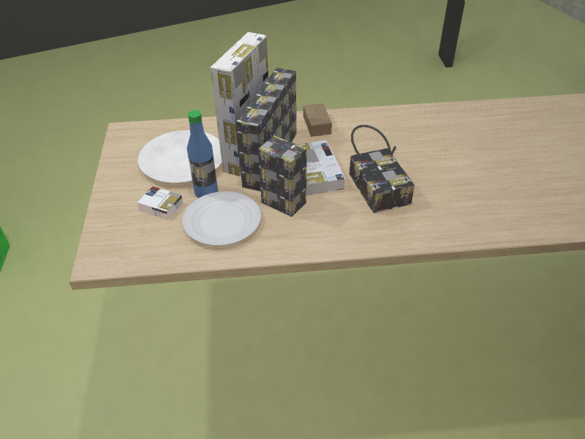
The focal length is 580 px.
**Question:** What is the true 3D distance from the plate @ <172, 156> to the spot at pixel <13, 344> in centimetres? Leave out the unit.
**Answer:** 102

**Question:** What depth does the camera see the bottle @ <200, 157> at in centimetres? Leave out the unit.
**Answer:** 134

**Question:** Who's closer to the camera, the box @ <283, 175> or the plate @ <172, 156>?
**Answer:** box

